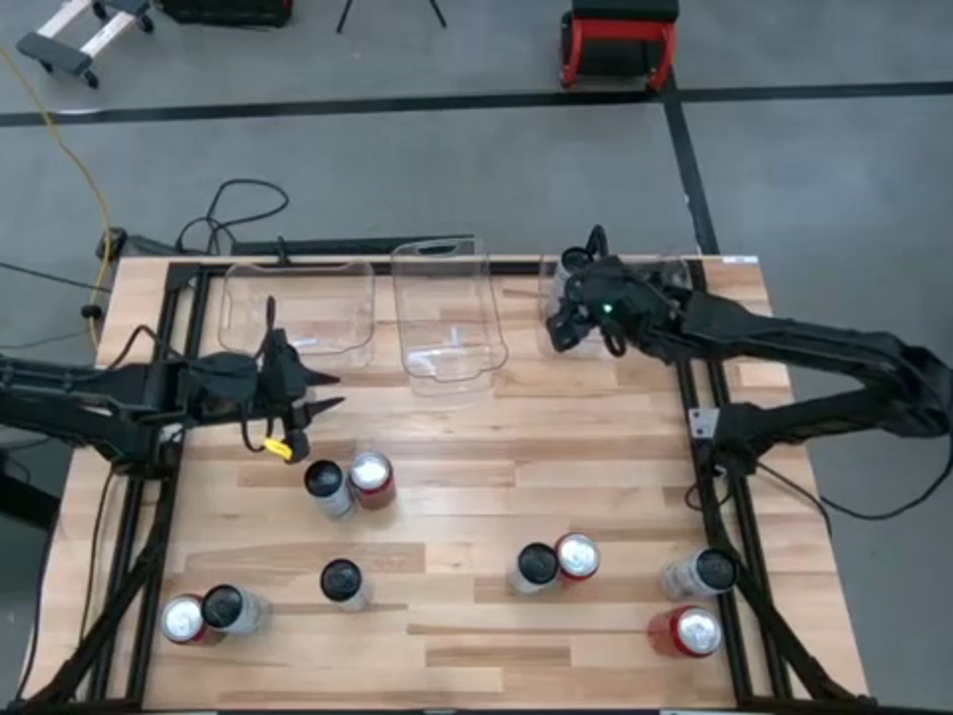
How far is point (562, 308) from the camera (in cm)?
88.3
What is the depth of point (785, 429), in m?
0.84
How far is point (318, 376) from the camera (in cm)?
88.7
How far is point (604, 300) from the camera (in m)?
0.76
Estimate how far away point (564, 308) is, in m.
0.88
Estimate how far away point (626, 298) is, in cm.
75.2
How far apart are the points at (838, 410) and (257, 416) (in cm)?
72.9
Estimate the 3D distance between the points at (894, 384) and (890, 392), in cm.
1.2
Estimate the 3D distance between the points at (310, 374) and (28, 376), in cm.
33.4
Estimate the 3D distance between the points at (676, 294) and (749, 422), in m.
0.24
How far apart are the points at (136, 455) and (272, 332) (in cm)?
27.0
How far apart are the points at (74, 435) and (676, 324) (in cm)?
79.4
